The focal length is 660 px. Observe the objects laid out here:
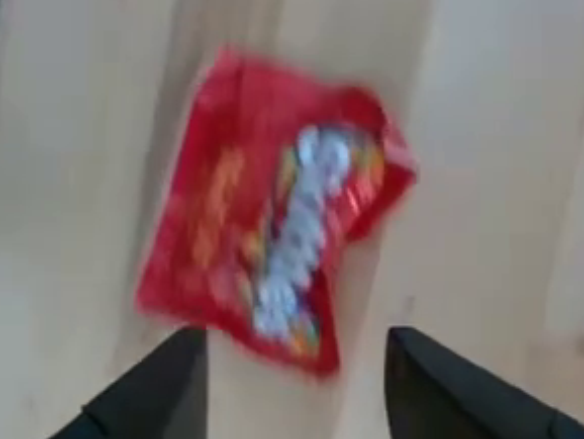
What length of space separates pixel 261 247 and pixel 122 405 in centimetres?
10.9

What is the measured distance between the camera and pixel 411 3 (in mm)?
191

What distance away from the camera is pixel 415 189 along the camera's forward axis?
0.19m

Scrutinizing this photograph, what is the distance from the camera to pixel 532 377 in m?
0.18

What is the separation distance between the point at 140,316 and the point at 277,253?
0.05m

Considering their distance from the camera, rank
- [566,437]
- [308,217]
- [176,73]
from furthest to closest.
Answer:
[176,73], [308,217], [566,437]

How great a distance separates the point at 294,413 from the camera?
0.19m

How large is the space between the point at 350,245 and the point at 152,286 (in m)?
0.06

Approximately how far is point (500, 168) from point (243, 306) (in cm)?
8.0

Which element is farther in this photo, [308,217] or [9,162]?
[9,162]

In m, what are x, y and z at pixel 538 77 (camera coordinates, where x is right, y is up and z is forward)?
(0.066, 0.038, 0.184)

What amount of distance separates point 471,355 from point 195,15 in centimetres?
12.9

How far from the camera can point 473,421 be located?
0.251 ft

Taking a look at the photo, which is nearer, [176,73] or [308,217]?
[308,217]

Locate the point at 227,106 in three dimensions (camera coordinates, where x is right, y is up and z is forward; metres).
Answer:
(-0.019, 0.032, 0.191)

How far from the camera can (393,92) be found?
0.19 meters

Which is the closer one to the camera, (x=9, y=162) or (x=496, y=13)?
(x=496, y=13)

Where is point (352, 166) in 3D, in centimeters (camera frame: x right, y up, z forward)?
(1.6, 1.4, 17.8)

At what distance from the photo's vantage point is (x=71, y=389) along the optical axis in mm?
205

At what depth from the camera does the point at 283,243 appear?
0.592 feet

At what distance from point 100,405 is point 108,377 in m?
0.14

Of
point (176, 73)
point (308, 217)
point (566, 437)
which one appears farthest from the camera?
point (176, 73)

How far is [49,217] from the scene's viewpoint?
8.25 inches
